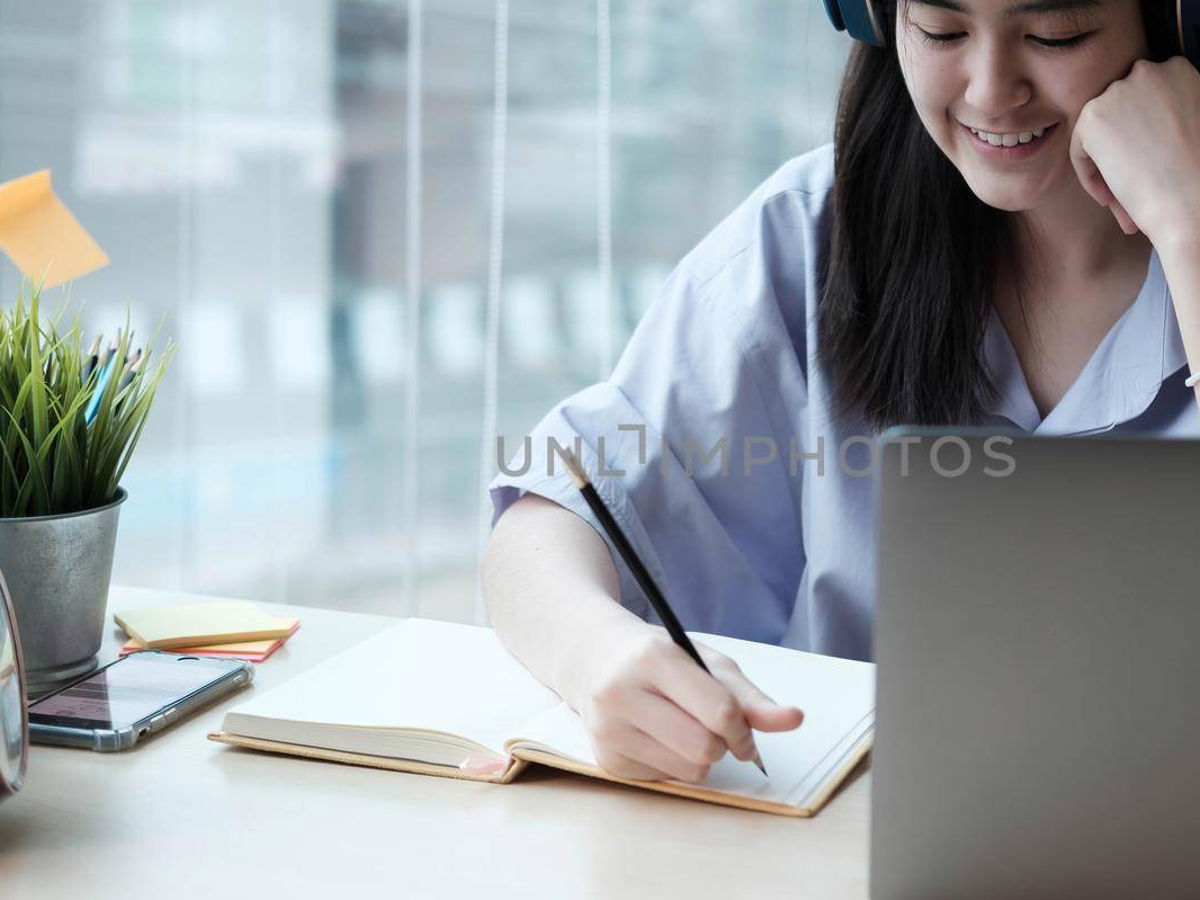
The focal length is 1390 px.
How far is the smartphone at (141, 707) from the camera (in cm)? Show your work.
Opposite edges: (30, 741), (254, 671)
Physical size across the view: about 15.2 cm
Size in pixels = sqrt((254 - 30)^2 + (741 - 671)^2) = 235 px
Depth = focal length * physical size / size in pixels = 1390 * 15.2 / 235 = 89.9 cm
